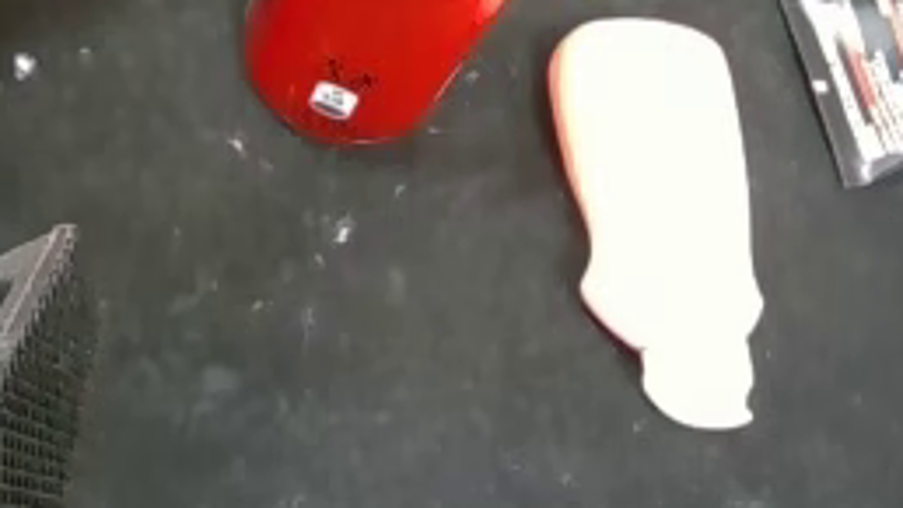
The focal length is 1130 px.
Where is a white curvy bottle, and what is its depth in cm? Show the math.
Pixel: (638, 68)
Edges: (630, 20), (695, 424)
Span in the image = √((695 − 630)² + (424 − 20)²) = 409 px
True span ≈ 11.6 cm
Depth = focal length × true span ÷ span in the image = 1130 × 11.6 ÷ 409 = 32.0 cm
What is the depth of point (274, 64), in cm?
28.6
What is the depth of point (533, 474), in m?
0.289
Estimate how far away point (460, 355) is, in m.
0.294
